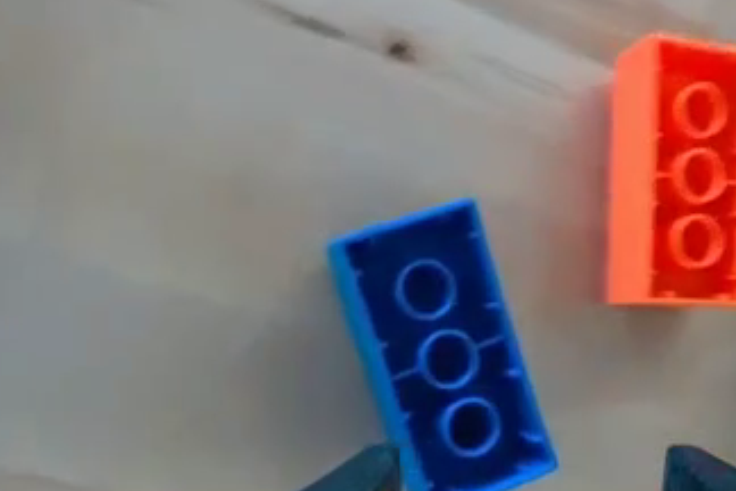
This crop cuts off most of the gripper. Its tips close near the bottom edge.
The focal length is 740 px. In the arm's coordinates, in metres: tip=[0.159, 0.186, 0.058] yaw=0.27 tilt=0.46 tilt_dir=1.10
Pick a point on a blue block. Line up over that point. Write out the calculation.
Blue block: at (444, 360)
Where the gripper would land: (443, 438)
Offset right in the picture ≈ 0.001 m
Offset up in the picture ≈ 0.017 m
Picture right, in the arm's axes = (cos(yaw), sin(yaw)) = (cos(0.27), sin(0.27)) = (0.964, 0.267)
Picture up, in the arm's axes = (-sin(yaw), cos(yaw)) = (-0.267, 0.964)
Move = offset right × picture right + offset up × picture up = 0.001 × (0.964, 0.267) + 0.017 × (-0.267, 0.964) = (-0.004, 0.017) m
Goal = tip + move = (0.159, 0.186) + (-0.004, 0.017) = (0.155, 0.203) m
Length of the move = √((-0.004)² + 0.017²) = 0.017 m
Lined up before moving (within 0.02 m)? 0.017 < 0.02, so yes
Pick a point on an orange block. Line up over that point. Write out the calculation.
Orange block: at (682, 173)
Where the gripper would land: (443, 438)
Offset right in the picture ≈ 0.060 m
Offset up in the picture ≈ 0.061 m
Picture right, in the arm's axes = (cos(yaw), sin(yaw)) = (cos(0.27), sin(0.27)) = (0.964, 0.267)
Picture up, in the arm's axes = (-sin(yaw), cos(yaw)) = (-0.267, 0.964)
Move = offset right × picture right + offset up × picture up = 0.060 × (0.964, 0.267) + 0.061 × (-0.267, 0.964) = (0.042, 0.075) m
Goal = tip + move = (0.159, 0.186) + (0.042, 0.075) = (0.201, 0.261) m
Length of the move = √(0.042² + 0.075²) = 0.086 m
Lined up before moving (within 0.02 m)? 0.086 ≥ 0.02, so no
